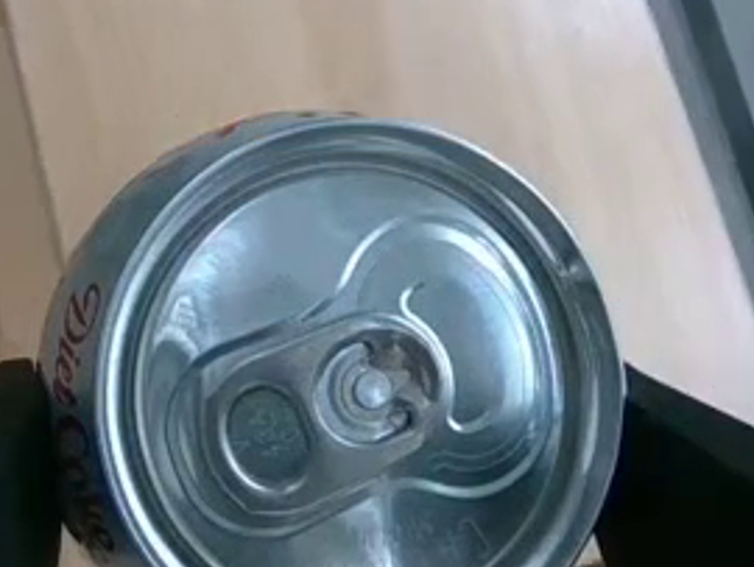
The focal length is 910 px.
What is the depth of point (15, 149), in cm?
36.4
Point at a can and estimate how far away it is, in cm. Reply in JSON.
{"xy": [336, 425], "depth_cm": 9.1}
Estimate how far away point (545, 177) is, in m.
0.261
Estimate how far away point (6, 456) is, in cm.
7.9
